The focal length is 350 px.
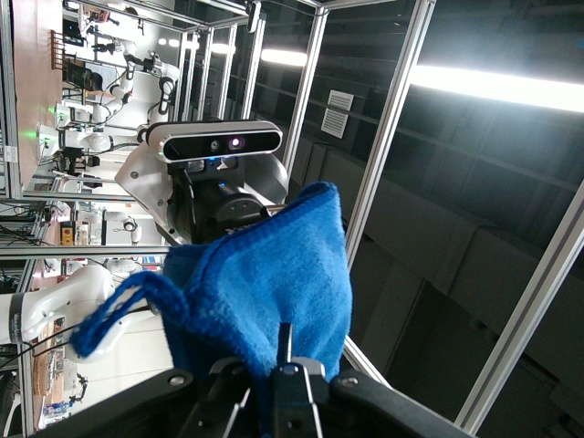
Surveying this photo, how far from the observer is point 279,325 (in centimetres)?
14.6

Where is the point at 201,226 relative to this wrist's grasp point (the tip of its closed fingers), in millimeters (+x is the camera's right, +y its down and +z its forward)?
(-69, -59, 134)

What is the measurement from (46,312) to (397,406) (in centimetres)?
95.6

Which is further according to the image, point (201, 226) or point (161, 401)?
point (201, 226)

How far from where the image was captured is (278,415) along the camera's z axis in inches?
3.48

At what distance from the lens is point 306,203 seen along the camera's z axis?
15.8cm

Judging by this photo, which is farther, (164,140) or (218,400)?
(164,140)

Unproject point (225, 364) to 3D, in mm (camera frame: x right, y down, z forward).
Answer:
(-24, 49, 122)

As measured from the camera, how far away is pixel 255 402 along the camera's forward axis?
4.40 inches

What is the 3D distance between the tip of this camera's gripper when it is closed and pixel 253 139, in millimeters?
198

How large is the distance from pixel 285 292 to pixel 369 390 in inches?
2.17

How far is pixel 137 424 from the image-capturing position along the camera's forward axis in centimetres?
9.5

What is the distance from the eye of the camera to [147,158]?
0.306 meters

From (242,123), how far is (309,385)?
243 millimetres

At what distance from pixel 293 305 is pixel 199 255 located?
0.045 meters

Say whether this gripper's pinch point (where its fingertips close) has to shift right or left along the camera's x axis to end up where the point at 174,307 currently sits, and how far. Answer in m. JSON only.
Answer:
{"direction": "left", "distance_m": 0.029}

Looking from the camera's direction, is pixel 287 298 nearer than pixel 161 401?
No

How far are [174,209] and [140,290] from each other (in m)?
0.211

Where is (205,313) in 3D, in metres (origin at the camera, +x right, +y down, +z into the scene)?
(-0.030, 0.030, 0.117)

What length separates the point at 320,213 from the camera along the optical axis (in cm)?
16.1

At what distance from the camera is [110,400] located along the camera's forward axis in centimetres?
10.1

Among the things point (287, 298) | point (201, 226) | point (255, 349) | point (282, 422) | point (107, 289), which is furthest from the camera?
point (107, 289)

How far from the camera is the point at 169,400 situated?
102 mm

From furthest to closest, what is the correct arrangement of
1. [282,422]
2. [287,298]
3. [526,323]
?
[526,323] → [287,298] → [282,422]

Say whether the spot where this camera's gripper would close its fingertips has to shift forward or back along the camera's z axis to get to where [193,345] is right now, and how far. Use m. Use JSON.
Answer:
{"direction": "back", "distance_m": 0.037}

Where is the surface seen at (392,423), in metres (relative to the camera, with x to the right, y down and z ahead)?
(0.025, 0.052, 0.091)

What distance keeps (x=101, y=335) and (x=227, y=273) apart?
5.3 cm
